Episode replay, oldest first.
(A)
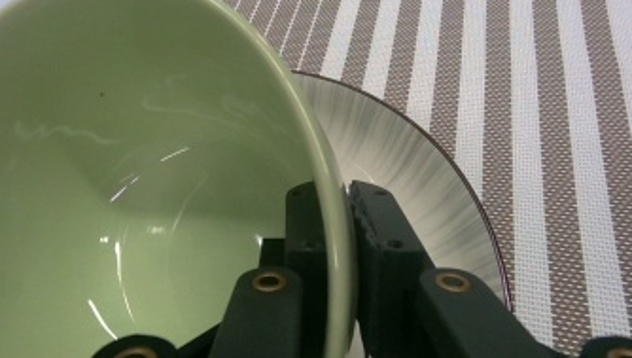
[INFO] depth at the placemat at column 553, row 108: 7.2 in
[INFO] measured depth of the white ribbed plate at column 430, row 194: 5.6 in
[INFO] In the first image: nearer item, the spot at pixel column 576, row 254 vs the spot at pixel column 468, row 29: the spot at pixel column 576, row 254
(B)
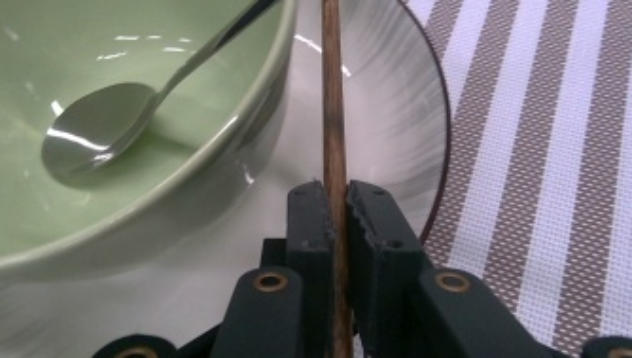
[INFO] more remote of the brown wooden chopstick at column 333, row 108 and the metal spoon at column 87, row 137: the metal spoon
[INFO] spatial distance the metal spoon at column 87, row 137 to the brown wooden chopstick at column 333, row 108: 3.7 in
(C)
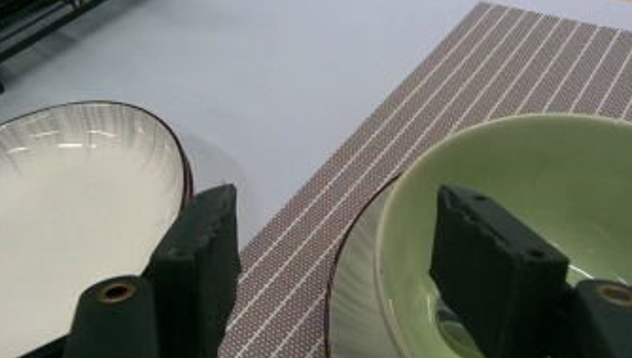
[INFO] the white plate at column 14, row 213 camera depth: 9.3 in
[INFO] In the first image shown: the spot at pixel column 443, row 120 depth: 7.3 in
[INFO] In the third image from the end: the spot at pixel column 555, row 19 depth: 8.4 in
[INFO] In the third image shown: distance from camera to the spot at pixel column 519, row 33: 12.3 in
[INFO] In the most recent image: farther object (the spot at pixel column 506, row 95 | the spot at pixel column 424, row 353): the spot at pixel column 506, row 95
